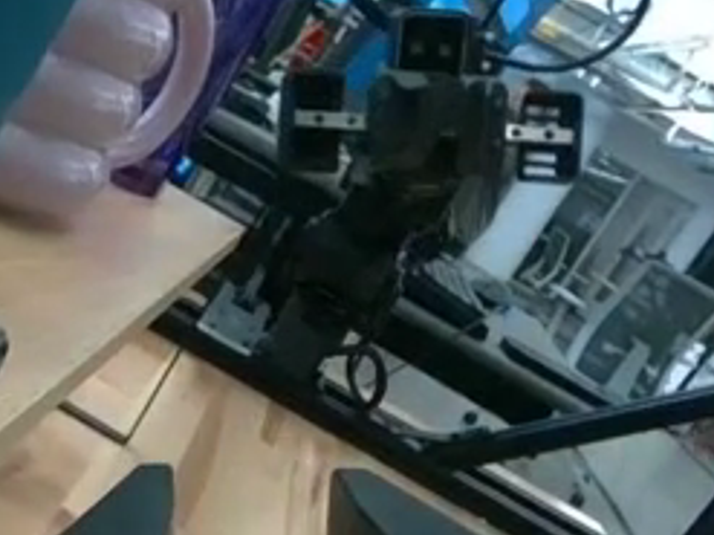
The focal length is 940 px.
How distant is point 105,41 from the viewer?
32.3cm

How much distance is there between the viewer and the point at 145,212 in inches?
18.96

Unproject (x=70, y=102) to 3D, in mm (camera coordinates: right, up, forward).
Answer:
(-100, 58, 320)

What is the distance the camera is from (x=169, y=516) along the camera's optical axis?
0.290 feet

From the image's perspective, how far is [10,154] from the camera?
1.033 ft

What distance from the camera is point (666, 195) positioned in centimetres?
414.7

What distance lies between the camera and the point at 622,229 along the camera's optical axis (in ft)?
13.689

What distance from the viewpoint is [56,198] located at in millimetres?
338

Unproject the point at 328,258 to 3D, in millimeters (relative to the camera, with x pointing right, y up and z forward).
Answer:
(-26, 6, 738)

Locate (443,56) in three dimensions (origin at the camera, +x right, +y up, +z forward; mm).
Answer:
(50, 132, 623)

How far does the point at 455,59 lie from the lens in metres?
0.619

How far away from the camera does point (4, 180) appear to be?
31.9 centimetres
